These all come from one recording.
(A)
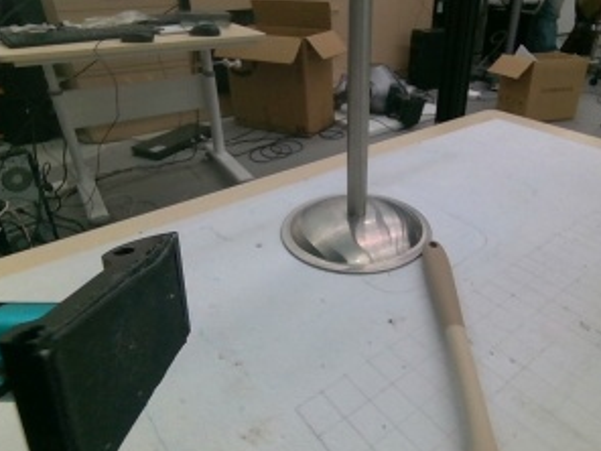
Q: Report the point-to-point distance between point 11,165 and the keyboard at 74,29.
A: roughly 18.3 in
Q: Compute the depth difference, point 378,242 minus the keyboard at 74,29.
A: roughly -41.3 in
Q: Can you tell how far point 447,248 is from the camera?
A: roughly 15.9 in
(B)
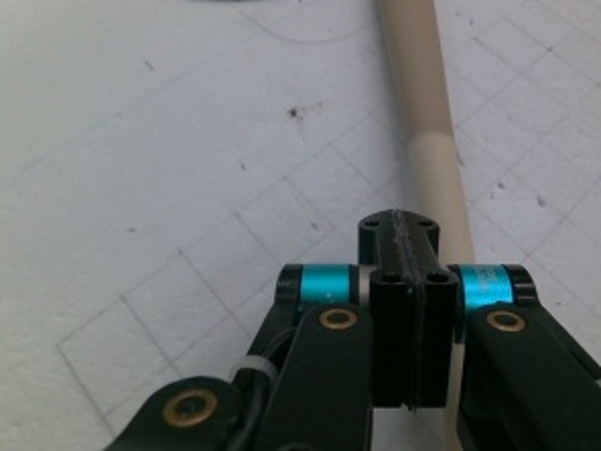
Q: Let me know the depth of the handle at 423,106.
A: roughly 5.8 in
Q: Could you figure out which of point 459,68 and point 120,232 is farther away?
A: point 459,68
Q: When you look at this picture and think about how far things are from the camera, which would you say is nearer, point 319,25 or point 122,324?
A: point 122,324
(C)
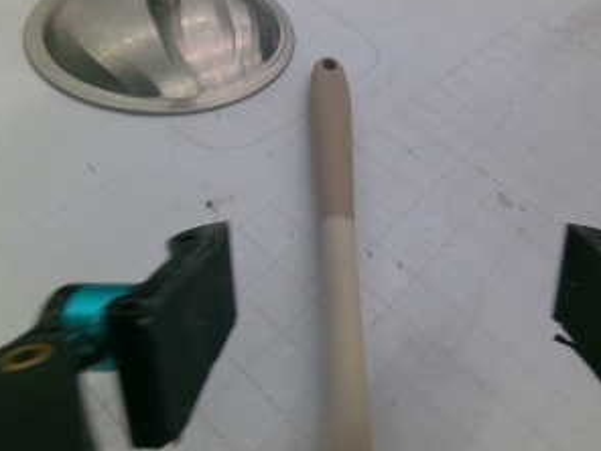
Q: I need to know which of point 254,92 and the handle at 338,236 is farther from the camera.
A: point 254,92
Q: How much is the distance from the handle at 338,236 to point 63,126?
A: roughly 5.6 in
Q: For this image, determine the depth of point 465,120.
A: roughly 9.8 in
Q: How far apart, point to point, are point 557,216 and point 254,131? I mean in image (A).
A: roughly 87.6 in
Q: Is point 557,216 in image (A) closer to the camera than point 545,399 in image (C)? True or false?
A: false
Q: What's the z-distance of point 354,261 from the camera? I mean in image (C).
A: roughly 7.3 in
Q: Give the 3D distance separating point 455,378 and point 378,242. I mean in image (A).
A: roughly 6.2 in
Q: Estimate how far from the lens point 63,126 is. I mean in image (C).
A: roughly 8.7 in
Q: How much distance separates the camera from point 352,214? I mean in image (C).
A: roughly 7.8 in
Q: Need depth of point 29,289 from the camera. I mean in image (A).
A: roughly 15.0 in
